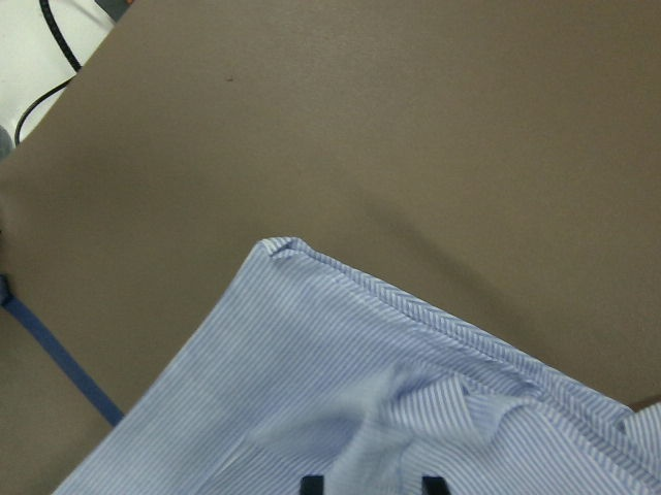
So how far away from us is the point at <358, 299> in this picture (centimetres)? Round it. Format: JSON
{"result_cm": 24}
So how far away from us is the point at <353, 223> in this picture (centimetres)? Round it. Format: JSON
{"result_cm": 25}
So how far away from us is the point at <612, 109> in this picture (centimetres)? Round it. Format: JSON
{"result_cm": 23}
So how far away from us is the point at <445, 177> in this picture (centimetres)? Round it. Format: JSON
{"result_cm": 25}
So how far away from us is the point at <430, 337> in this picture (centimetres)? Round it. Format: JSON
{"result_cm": 24}
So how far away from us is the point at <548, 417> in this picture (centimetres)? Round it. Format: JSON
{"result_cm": 23}
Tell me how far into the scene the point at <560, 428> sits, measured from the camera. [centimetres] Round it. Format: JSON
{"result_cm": 22}
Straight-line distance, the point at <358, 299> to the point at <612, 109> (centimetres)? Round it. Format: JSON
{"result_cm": 15}
